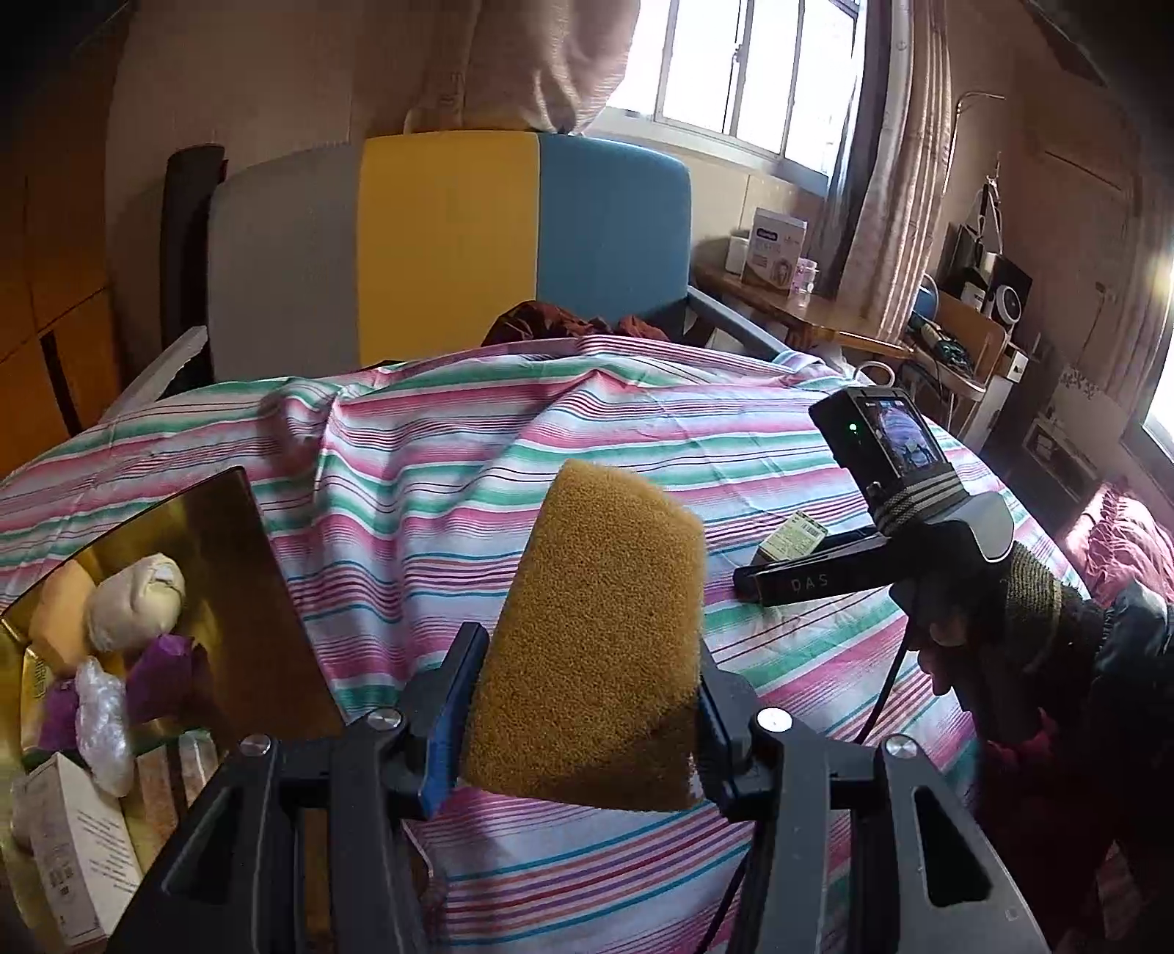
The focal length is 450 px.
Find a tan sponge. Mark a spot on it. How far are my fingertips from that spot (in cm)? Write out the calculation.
Where the fingertips would meet: pixel (577, 628), depth: about 13.1 cm
Tan sponge: pixel (588, 646), depth: about 9.4 cm
Ahead = object depth - fingertip depth = 9.4 - 13.1 = -3.7 cm
Right of the fingertips: about 0.2 cm
Down from the fingertips: about -0.6 cm
Total distance = sqrt(ahead^2 + right^2 + down^2) = sqrt((-3.7)^2 + 0.2^2 + (-0.6)^2) = 3.8 cm
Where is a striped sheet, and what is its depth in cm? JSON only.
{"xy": [412, 469], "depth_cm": 32.9}
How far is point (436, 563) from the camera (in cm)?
25.5
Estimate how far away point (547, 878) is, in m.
0.138
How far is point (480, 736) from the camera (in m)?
0.082
